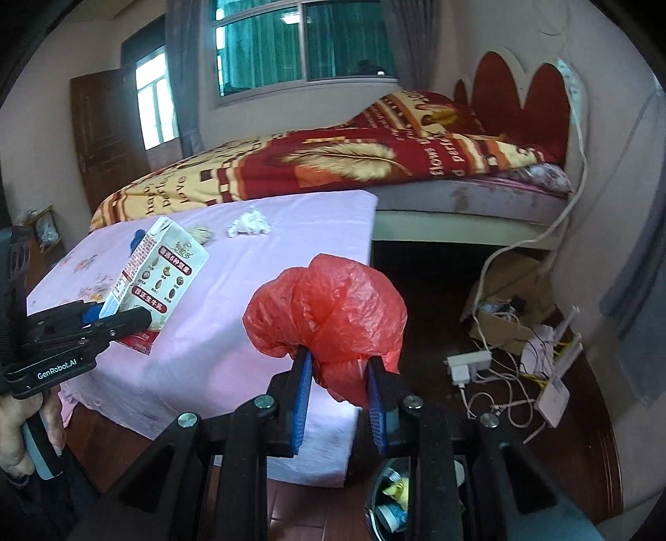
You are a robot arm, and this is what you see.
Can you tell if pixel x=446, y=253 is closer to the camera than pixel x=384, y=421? No.
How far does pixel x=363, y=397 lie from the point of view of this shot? 11.1 centimeters.
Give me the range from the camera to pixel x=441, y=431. 6.1 centimeters.
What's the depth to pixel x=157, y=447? 4.9 centimeters.
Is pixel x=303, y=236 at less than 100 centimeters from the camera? Yes.
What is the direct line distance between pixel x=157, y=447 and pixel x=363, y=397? 8.9 centimeters.
